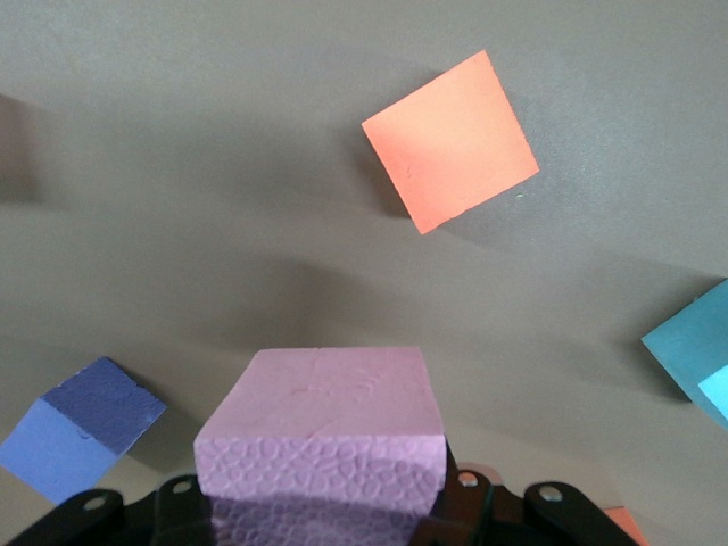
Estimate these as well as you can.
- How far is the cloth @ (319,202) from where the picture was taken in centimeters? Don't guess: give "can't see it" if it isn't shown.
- can't see it
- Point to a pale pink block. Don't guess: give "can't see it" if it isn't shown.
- (317,414)
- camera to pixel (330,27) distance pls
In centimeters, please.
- Somewhere near 24.2 centimetres.
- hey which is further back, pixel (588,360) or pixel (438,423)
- That would be pixel (588,360).
